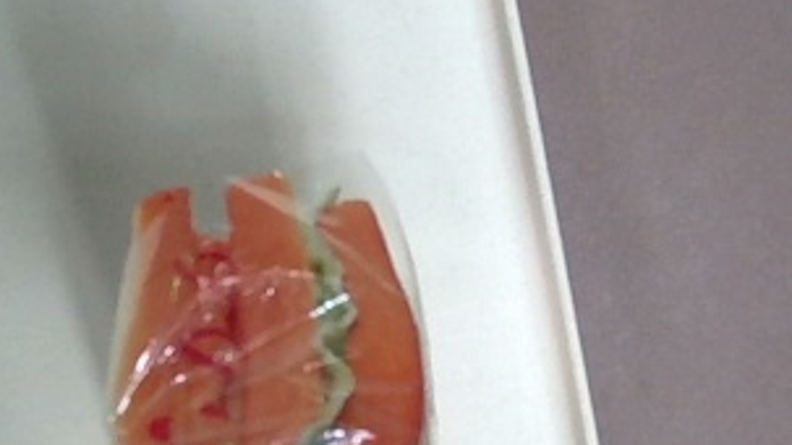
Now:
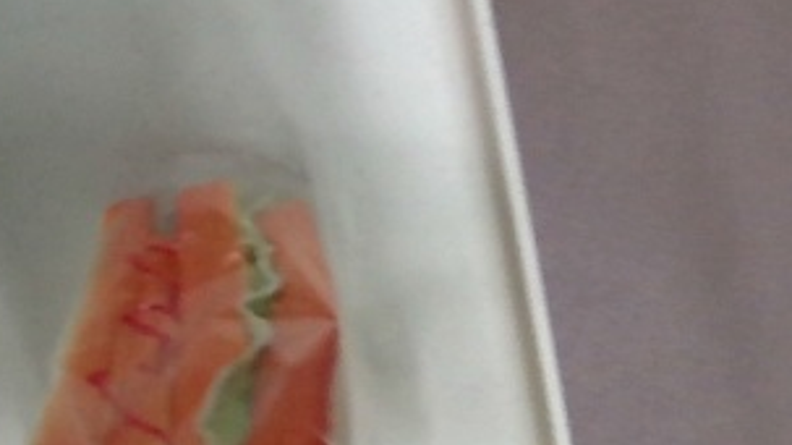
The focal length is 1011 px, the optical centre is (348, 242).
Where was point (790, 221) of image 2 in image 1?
[741, 109]
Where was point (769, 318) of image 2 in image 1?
[725, 186]
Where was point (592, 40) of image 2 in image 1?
out of view
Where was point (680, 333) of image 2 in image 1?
[654, 198]
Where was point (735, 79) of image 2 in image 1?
out of view
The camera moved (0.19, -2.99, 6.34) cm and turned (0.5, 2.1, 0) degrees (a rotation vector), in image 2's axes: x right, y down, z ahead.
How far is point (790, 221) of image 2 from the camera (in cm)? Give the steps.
Same point in image 1: (741, 109)
Lens distortion: small
With the camera's turn undone = (741, 109) rotated by (-0.5, -2.1, 0) degrees = (699, 120)
Disparity in y = 120 − 221 = -101 px
Pixels from centre = 120 − 242 = -122 px
Depth = (focal length × move down − pixels from centre × move ahead) / disparity = (1011 × (-2.99) − (-122) × 6.34) / (-101) = (-3022.89 − (-773.48)) / (-101) = -2249.41 / (-101) = 22.3 cm
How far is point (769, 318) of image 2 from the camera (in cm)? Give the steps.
Same point in image 1: (725, 186)
Lens distortion: small
With the camera's turn undone = (725, 186) rotated by (-0.5, -2.1, 0) degrees = (683, 196)
Disparity in y = 196 − 318 = -122 px
Pixels from centre = 196 − 242 = -46 px
Depth = (focal length × move down − pixels from centre × move ahead) / disparity = (1011 × (-2.99) − (-46) × 6.34) / (-122) = (-3022.89 − (-291.64)) / (-122) = -2731.25 / (-122) = 22.4 cm
